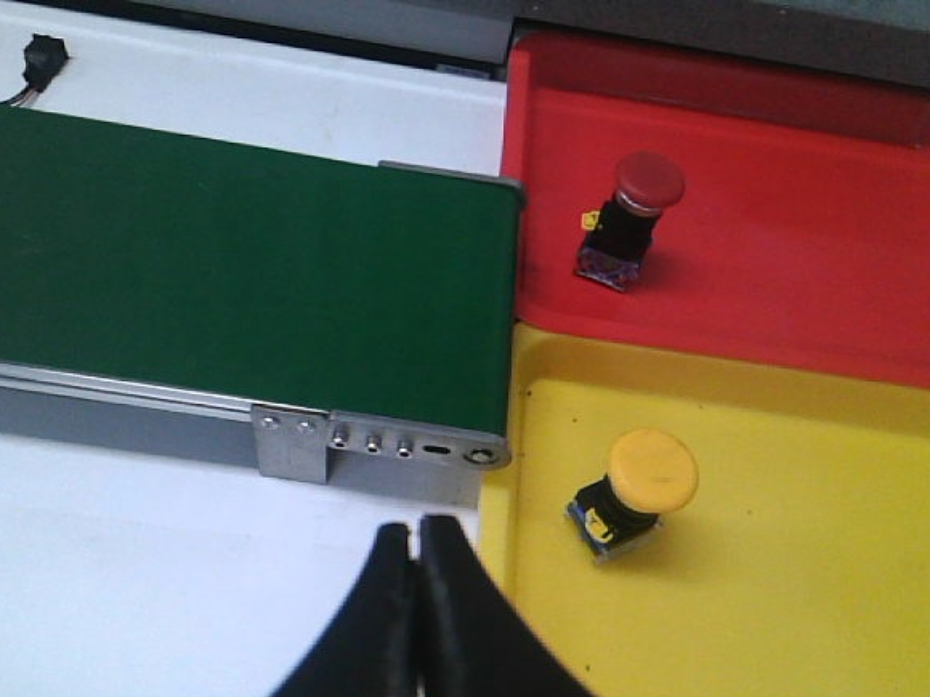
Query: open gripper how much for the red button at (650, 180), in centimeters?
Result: Approximately 3.5 cm
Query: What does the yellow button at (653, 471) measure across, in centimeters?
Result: Approximately 3.6 cm
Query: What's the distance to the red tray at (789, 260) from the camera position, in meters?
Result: Approximately 0.497 m
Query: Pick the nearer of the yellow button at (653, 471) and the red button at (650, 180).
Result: The yellow button
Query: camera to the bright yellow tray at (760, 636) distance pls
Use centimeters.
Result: Approximately 37.0 cm
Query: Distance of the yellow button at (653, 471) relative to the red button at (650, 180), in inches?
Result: Approximately 6.6 in
